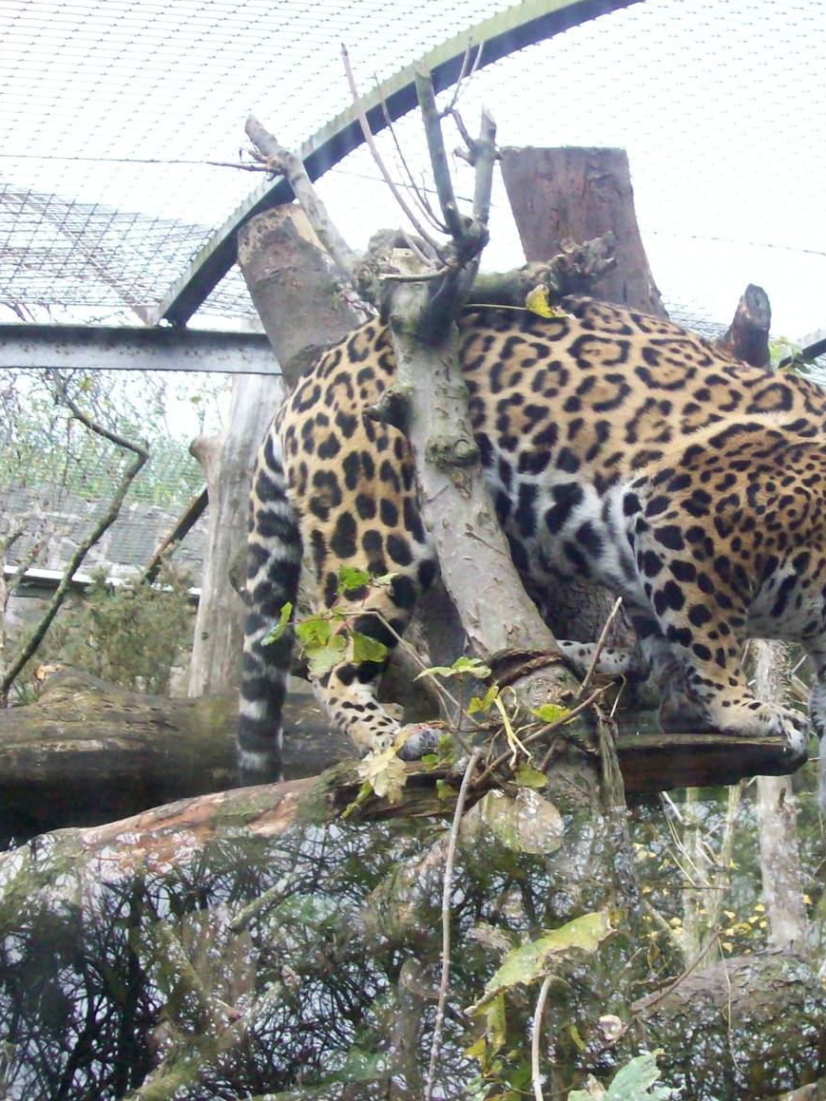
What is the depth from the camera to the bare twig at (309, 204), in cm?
310.0
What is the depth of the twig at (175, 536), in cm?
480.0
